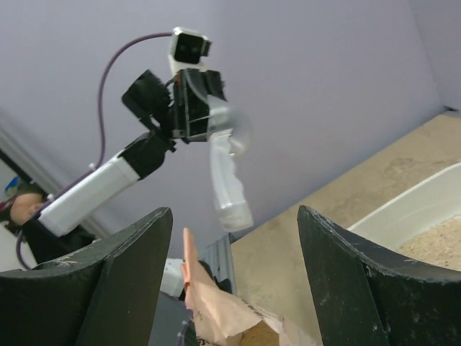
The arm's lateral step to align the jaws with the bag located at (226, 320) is 9 millimeters left.
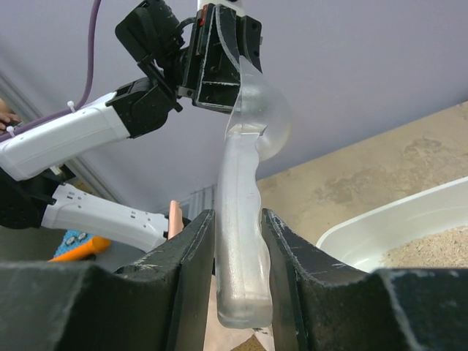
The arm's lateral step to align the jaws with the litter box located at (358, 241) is 203 millimeters right.
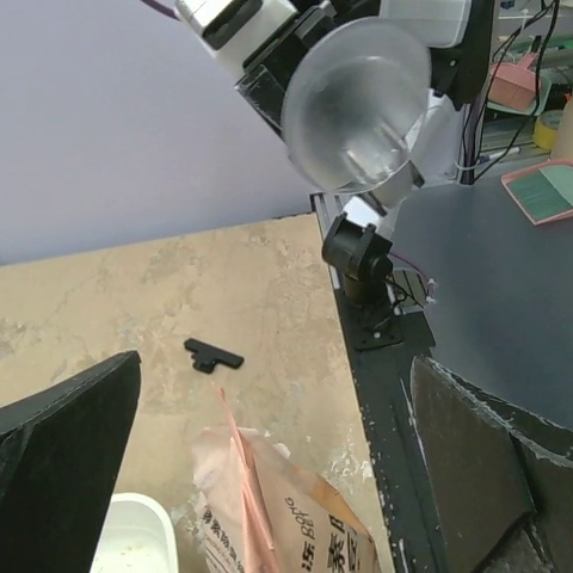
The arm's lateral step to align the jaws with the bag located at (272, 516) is 8 millimeters left.
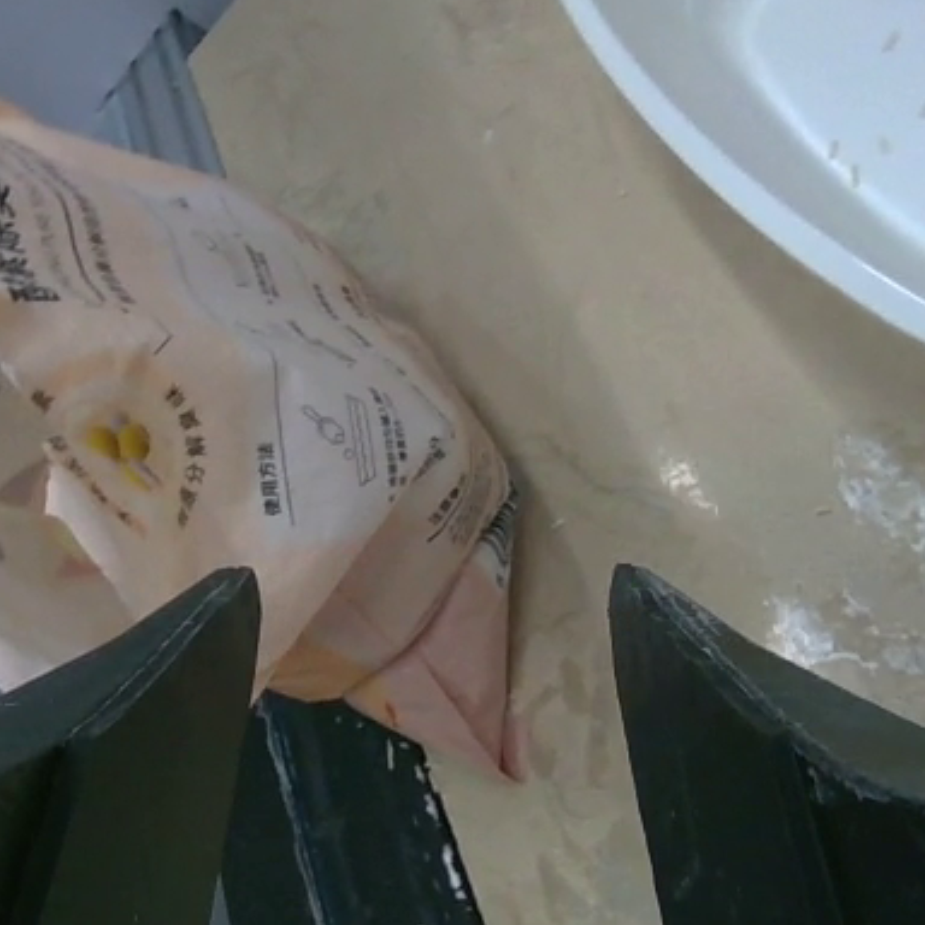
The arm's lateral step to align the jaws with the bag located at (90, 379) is 78 millimeters left.
